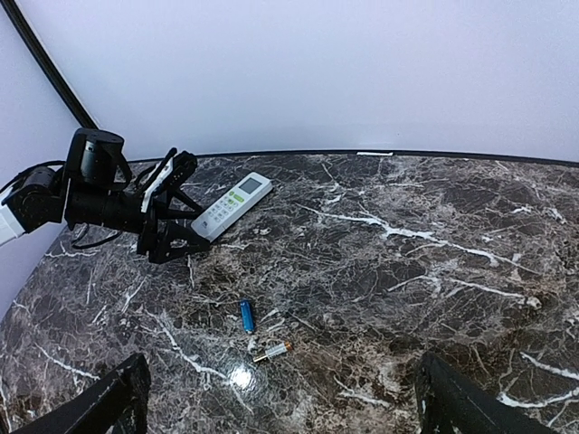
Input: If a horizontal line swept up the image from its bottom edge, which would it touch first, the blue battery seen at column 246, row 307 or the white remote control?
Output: the blue battery
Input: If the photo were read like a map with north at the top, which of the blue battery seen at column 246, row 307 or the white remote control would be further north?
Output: the white remote control
